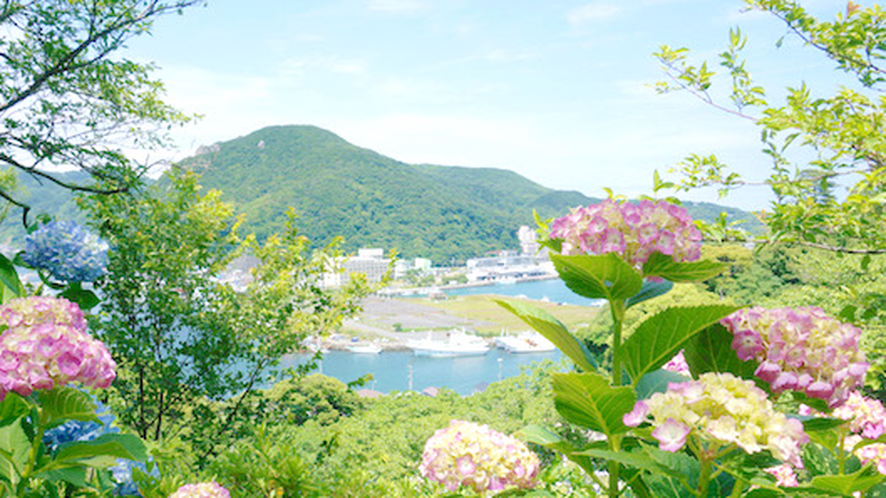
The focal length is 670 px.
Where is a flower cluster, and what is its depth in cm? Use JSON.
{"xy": [721, 416], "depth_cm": 63.0}
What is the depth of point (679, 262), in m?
0.81
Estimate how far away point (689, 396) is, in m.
0.63
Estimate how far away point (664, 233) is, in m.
0.82
